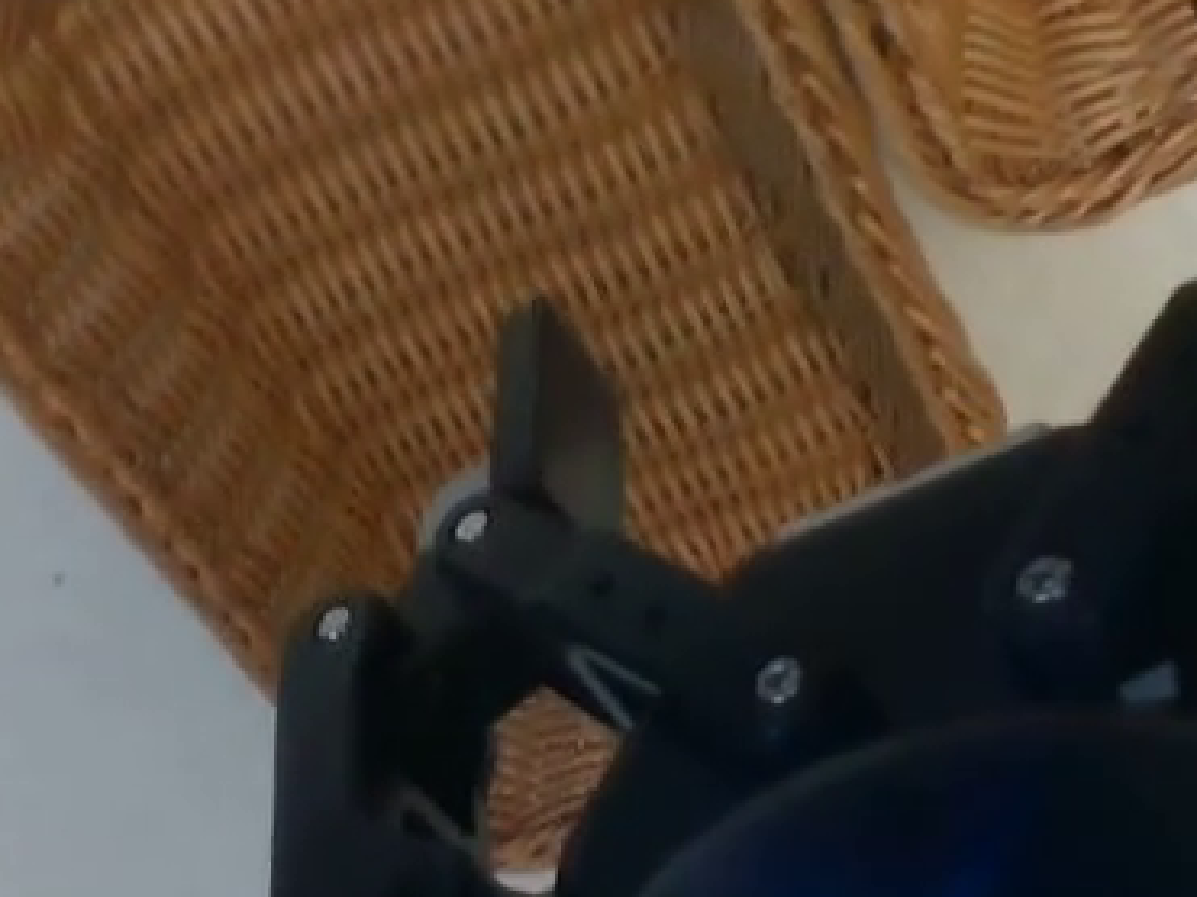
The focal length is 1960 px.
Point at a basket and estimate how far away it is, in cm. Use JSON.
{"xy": [421, 33], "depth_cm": 44.9}
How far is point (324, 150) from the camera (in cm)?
46.6
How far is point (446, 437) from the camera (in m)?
0.52
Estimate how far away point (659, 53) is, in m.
0.45
